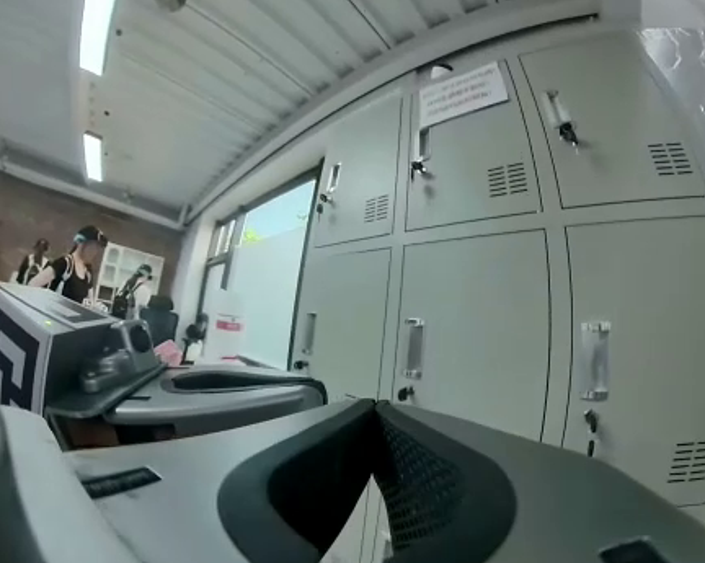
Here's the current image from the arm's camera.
Prompt: How far does the point at <434, 217> lie from the point of view of this shot in cm? A rough figure will do. Say it as you would aloud.
Response: forty-four centimetres

Prompt: Between the point at <567, 214> and the point at <219, 340>, what's the distance in cm? A rough figure will do. Say it as you would aloud.
Response: one hundred eighty-two centimetres

Prompt: the depth at the point at <567, 214> in cm? A rough figure will do. Say it as you would aloud.
Response: twenty-nine centimetres

Prompt: Can you tell how far the point at <229, 214> is from the camera in cm? A rough figure will do. Say it as you would aloud.
Response: three hundred forty-six centimetres

